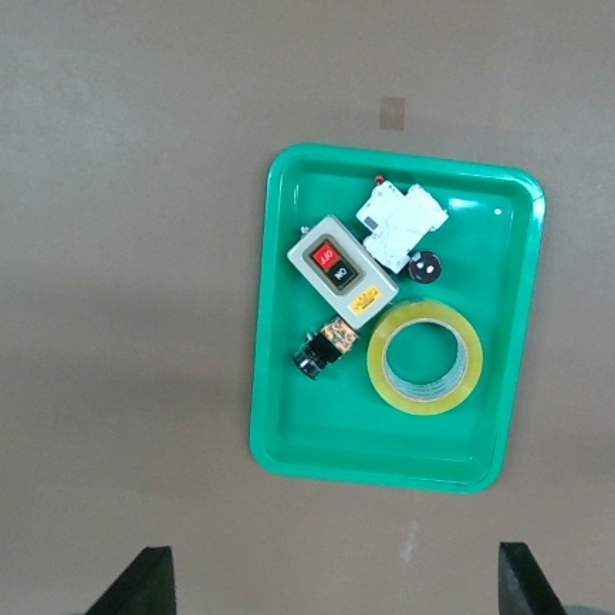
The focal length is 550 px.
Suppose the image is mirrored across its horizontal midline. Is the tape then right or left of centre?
right
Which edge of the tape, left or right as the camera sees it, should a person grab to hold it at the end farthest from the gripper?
right
